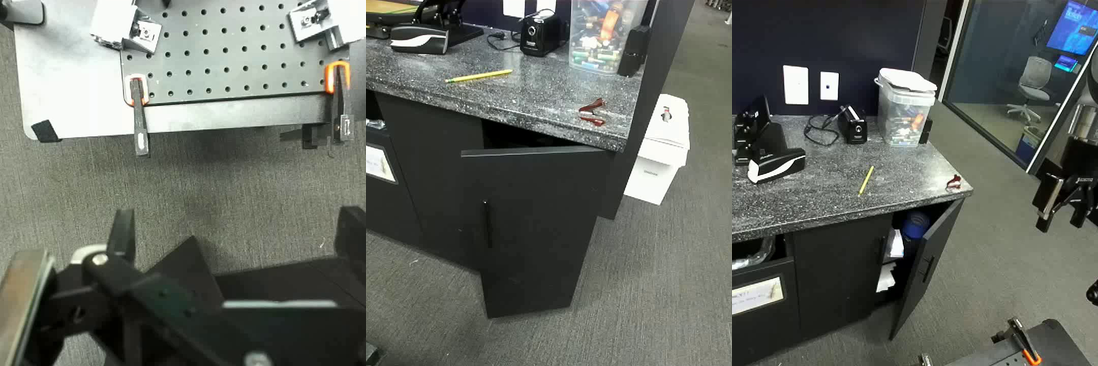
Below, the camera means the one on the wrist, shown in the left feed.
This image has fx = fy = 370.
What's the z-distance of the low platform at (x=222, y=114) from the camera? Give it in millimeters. I'd say 539 mm.
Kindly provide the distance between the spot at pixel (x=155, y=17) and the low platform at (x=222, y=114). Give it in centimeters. approx 16.3 cm
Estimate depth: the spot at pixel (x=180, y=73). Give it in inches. I'd say 20.5 in.
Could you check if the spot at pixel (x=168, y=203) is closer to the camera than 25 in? No
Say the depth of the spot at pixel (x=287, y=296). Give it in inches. Close to 41.3 in.
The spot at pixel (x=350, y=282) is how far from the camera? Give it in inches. I'd estimate 42.5 in.
